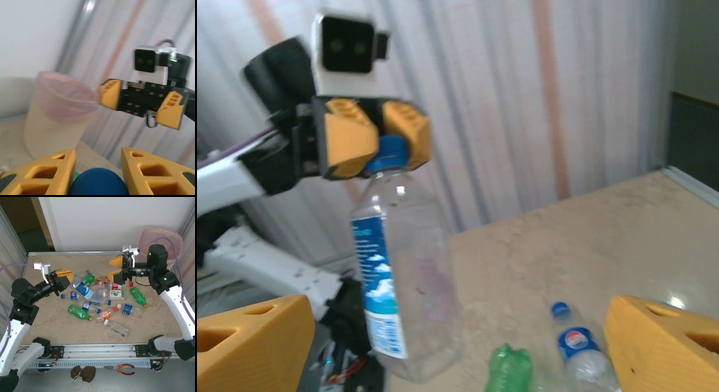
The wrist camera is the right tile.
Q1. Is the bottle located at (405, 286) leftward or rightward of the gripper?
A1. The bottle located at (405, 286)? left.

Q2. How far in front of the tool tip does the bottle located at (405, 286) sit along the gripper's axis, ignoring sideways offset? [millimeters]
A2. 86 mm forward.

